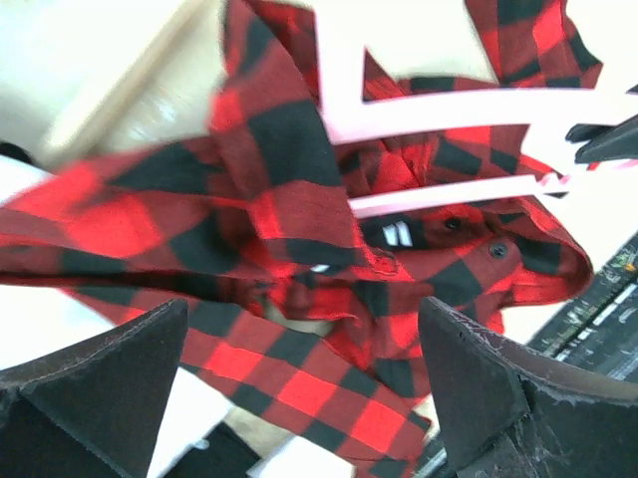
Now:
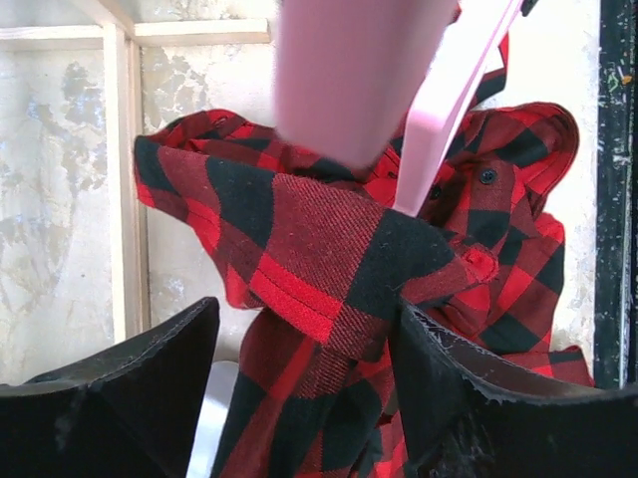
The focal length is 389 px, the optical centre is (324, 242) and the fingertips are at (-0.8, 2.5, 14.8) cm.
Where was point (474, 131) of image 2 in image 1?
[516, 208]
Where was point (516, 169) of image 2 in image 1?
[520, 266]
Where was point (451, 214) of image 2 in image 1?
[443, 248]
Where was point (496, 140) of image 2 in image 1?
[527, 230]
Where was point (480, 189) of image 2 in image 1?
[483, 254]
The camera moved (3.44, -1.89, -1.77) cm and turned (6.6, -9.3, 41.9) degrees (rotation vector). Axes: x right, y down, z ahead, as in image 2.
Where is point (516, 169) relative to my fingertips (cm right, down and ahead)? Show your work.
In image 1: (520, 266)
Lens distortion: small
With the camera's turn undone = (520, 266) rotated by (-6.6, 9.3, -41.9) degrees = (577, 138)
Shift in x = 577 - 516 = 61 px
Pixels from centre = 577 - 324 = 253 px
Depth = (focal length * move right - pixels from centre * move ahead) / shift = (389 * 3.44 - 253 * (-1.77)) / 61 = (1338.16 - (-447.81)) / 61 = 1785.97 / 61 = 29.3 cm
Right of the camera ~ 14.7 cm
Down from the camera ~ -5.5 cm
From the fingertips = (right, down, depth) - fingertips = (14.7, -5.5, 29.3) - (-0.8, 2.5, 14.8) = (15.5, -8.0, 14.5) cm
Would closing now pinch that exact spot? no
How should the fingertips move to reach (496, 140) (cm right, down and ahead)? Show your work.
In image 1: (527, 230)
Lens distortion: small
With the camera's turn undone = (527, 230) rotated by (-6.6, 9.3, -41.9) degrees = (554, 106)
Shift in x = 554 - 496 = 58 px
Pixels from centre = 554 - 324 = 230 px
Depth = (focal length * move right - pixels from centre * move ahead) / shift = (389 * 3.44 - 230 * (-1.77)) / 58 = (1338.16 - (-407.1)) / 58 = 1745.26 / 58 = 30.1 cm
Right of the camera ~ 13.6 cm
Down from the camera ~ -8.0 cm
From the fingertips = (right, down, depth) - fingertips = (13.6, -8.0, 30.1) - (-0.8, 2.5, 14.8) = (14.4, -10.5, 15.3) cm
Would closing now pinch that exact spot? no
